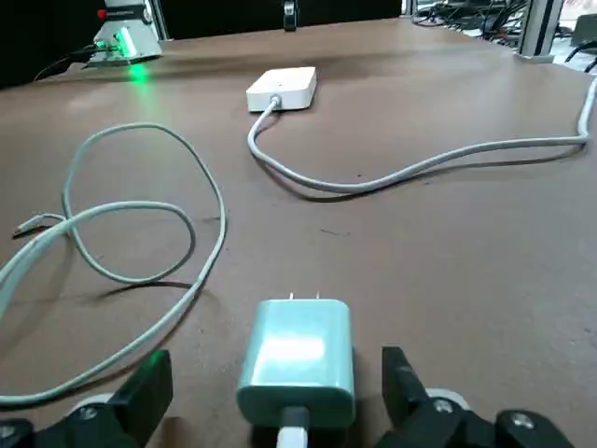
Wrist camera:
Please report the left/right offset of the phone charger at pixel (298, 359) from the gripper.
0.8 cm right

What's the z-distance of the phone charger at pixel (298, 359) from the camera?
13.1 cm

